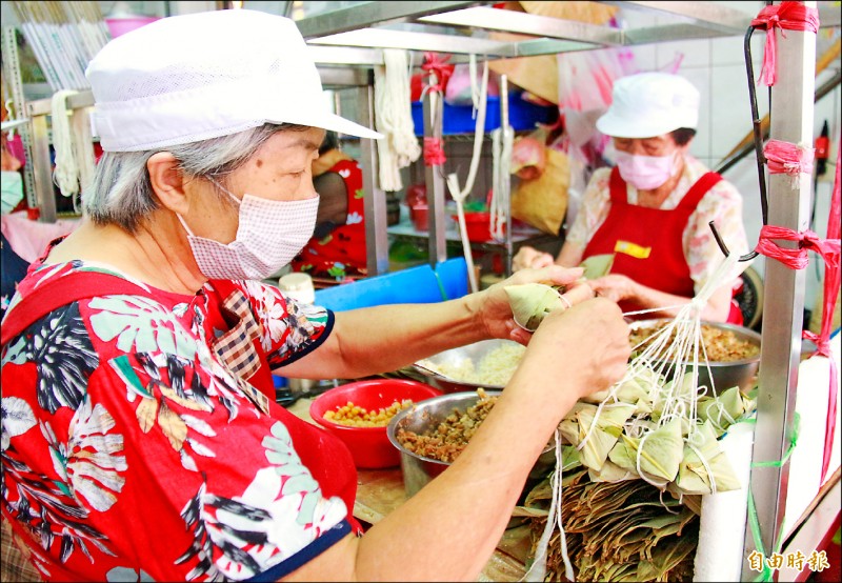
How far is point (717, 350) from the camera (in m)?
2.023
